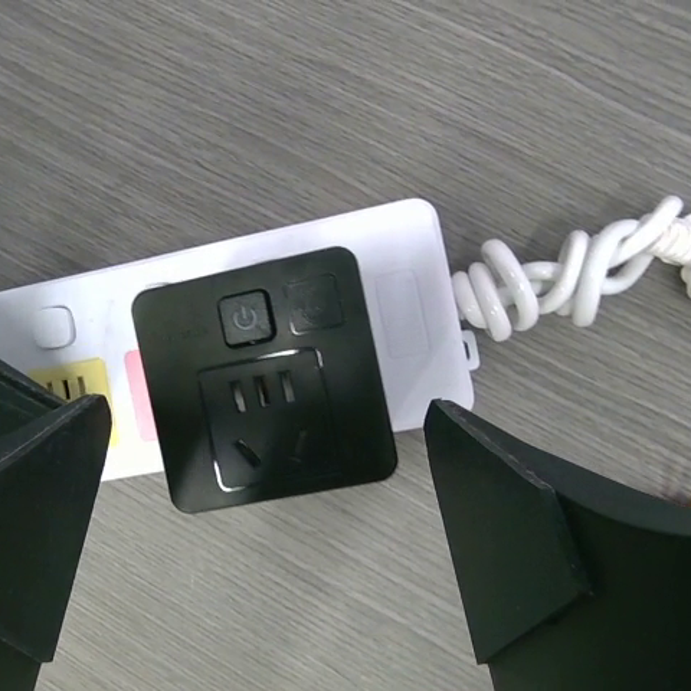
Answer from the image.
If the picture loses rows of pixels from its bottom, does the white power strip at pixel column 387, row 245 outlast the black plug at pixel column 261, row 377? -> yes
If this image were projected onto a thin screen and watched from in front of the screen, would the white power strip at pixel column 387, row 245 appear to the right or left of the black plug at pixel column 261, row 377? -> right
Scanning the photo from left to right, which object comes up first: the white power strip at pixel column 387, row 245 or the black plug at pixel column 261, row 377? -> the black plug
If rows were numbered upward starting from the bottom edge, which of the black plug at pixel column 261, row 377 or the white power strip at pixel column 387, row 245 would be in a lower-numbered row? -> the black plug
